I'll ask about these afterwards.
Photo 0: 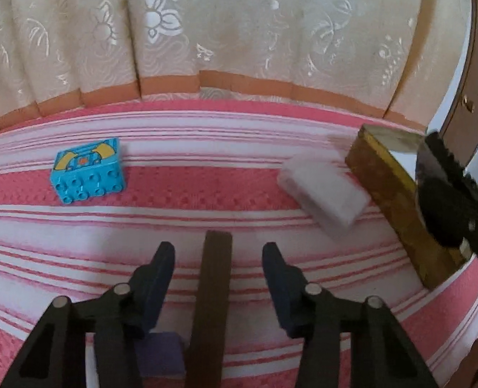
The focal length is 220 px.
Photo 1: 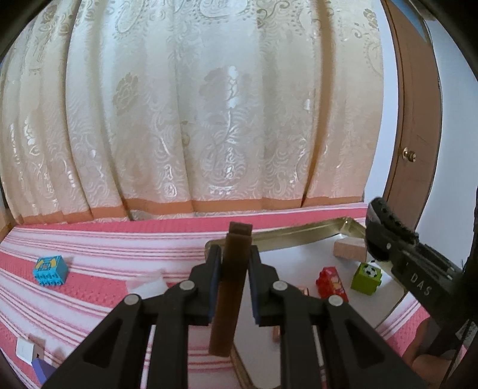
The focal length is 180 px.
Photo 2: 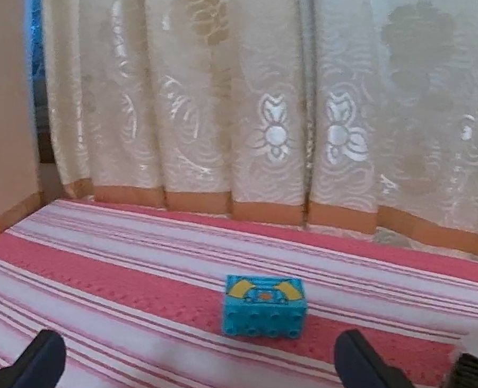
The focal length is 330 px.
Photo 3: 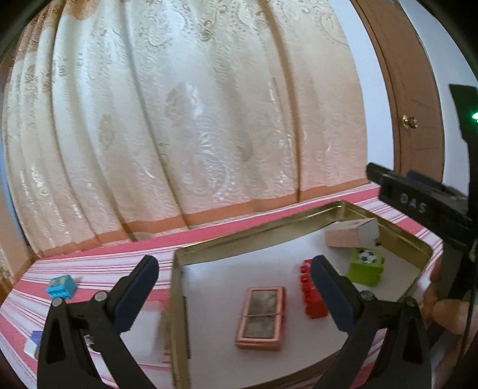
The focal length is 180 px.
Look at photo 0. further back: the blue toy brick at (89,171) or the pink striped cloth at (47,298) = blue toy brick
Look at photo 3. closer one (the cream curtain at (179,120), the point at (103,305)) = point at (103,305)
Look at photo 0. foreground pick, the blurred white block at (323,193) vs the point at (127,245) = point at (127,245)
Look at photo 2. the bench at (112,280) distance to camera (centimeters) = 28.9
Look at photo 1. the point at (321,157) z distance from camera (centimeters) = 37.5
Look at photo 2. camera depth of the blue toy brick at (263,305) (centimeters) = 22.6
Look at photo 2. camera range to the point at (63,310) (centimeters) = 24.1
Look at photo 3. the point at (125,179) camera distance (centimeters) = 34.8
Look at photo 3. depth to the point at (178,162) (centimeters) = 35.5
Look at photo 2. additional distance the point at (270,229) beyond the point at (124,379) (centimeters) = 22.6
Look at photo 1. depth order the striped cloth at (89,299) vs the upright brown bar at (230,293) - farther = striped cloth
